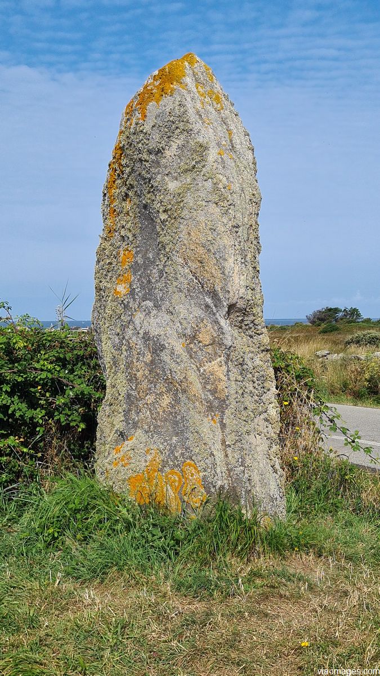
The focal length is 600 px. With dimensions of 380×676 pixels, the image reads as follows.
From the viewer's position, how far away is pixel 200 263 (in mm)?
4285

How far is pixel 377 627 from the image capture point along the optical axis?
3363mm

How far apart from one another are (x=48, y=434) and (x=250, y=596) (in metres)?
2.51

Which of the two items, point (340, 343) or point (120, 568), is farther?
point (340, 343)

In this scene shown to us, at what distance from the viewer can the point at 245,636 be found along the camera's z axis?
3.25 m

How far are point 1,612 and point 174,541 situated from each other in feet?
3.70

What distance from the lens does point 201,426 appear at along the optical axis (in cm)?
415

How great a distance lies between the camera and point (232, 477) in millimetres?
4137

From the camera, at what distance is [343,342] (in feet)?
75.7

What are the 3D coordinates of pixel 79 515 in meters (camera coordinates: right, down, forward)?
(-0.77, 1.24, 4.18)

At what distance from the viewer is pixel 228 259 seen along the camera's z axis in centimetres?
429

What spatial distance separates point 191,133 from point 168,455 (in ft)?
7.60

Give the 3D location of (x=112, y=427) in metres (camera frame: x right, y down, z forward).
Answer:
(-0.60, 0.69, 4.62)

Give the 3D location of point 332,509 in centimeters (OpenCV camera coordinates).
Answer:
(123, 148, 517)

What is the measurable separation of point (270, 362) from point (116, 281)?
1.36 meters

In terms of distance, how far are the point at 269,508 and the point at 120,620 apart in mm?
1420

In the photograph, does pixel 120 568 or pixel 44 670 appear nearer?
pixel 44 670

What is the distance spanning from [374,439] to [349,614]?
5460mm

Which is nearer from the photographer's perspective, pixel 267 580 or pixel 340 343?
pixel 267 580

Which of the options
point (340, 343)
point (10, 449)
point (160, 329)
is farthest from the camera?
point (340, 343)

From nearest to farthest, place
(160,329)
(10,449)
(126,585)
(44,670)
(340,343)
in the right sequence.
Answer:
1. (44,670)
2. (126,585)
3. (160,329)
4. (10,449)
5. (340,343)

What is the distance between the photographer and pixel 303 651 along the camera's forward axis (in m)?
3.14

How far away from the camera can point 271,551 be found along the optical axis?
13.3 feet
